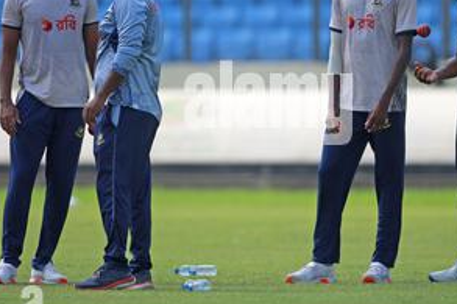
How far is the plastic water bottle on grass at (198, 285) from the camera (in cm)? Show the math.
Endpoints: (181, 285), (212, 284)
Real size ≈ 17.6 cm
Size in the image = √((212 - 181)² + (285 - 284)²) = 31 px
Focal length ≈ 1740 px
Distance from the camera = focal length · real size / size in the image = 1740 · 17.6 / 31 = 987.9 cm
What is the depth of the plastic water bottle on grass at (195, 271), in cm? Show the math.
Endpoints: (174, 271), (217, 271)
Real size ≈ 27.4 cm
Size in the image = 217 - 174 = 43 px
Distance from the camera = focal length · real size / size in the image = 1740 · 27.4 / 43 = 1108.7 cm
